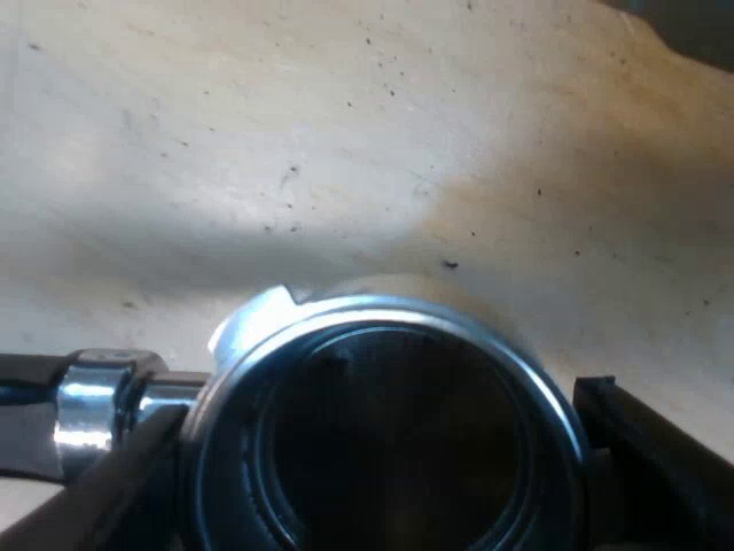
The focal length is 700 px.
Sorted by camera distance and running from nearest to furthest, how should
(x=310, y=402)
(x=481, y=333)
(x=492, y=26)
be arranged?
1. (x=481, y=333)
2. (x=310, y=402)
3. (x=492, y=26)

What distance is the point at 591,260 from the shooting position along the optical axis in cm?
19.3

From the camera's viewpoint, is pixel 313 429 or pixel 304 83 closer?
pixel 313 429

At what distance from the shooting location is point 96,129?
215 mm

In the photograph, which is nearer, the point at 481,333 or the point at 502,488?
the point at 481,333

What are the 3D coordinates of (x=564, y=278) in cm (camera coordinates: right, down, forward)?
(5.2, -0.3, 19.5)

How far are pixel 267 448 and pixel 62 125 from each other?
0.147 m

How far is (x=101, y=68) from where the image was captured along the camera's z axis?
21.0cm

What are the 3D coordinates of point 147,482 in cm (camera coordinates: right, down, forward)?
(-2.7, 2.3, 8.4)

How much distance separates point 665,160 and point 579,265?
35 millimetres

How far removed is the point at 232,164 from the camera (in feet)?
0.683

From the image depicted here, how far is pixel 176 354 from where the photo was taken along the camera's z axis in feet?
0.744

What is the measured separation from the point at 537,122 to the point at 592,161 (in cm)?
1.8

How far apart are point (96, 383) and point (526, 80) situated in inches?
5.08

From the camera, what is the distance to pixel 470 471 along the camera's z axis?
12.1 cm

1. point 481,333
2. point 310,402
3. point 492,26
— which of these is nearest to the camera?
point 481,333

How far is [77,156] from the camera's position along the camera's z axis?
0.716ft

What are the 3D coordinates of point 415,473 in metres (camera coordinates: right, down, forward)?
(0.007, 0.032, 0.122)

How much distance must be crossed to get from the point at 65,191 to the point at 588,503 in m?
0.187

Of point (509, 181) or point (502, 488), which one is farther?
point (509, 181)

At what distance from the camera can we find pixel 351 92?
0.642 ft

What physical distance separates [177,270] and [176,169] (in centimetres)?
3.1

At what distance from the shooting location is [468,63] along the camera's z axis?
0.187 m
